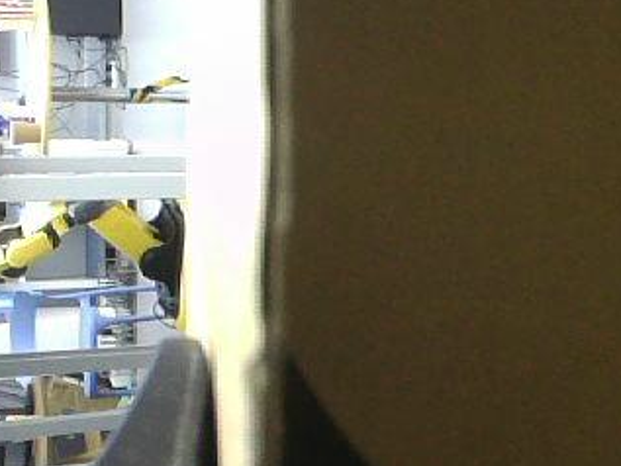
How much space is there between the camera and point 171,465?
88 mm

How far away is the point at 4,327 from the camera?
22.230 feet

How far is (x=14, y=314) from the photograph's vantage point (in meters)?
6.747

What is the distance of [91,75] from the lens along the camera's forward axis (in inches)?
280.81
